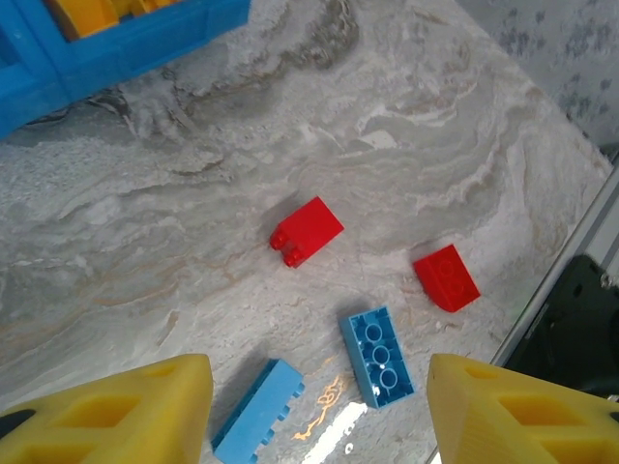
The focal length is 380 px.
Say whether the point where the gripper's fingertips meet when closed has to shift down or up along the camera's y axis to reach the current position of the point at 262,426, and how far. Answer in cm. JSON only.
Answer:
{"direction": "down", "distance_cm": 7.9}

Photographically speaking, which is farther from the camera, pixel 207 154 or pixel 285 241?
pixel 207 154

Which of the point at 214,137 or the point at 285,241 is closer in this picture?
the point at 285,241

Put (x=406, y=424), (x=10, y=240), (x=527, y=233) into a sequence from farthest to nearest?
1. (x=527, y=233)
2. (x=406, y=424)
3. (x=10, y=240)

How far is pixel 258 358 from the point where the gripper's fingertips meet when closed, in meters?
0.180

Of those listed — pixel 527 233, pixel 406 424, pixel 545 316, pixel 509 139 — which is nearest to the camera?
pixel 406 424

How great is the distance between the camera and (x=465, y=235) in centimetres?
34.5

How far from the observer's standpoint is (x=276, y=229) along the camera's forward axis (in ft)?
0.877

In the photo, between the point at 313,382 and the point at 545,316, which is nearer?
the point at 313,382

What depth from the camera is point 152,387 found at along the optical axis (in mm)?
72

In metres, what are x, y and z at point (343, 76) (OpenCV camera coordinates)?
(0.028, -0.148, 0.359)

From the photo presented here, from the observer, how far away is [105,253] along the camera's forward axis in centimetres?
25.2

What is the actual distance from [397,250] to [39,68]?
0.273 meters

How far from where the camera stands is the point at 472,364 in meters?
0.081

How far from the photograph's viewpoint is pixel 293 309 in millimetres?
278

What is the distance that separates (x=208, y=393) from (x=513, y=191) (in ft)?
1.225

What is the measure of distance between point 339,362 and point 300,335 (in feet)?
0.116

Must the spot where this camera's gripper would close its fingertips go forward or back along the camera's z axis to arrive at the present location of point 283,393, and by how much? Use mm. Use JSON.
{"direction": "forward", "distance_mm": 137}

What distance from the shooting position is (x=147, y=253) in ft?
0.853

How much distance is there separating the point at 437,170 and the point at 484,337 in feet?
0.509

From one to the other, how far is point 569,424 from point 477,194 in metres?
0.329

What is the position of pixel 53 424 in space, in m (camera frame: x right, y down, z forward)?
(-0.042, 0.031, 0.060)

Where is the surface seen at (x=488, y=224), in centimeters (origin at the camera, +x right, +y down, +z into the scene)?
(16.5, -0.7, 35.6)

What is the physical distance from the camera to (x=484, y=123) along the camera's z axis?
0.396 meters

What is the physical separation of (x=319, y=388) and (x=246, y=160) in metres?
0.180

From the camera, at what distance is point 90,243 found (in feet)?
0.824

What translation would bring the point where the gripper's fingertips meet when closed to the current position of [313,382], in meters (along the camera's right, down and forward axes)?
(-0.002, 0.070, 0.174)
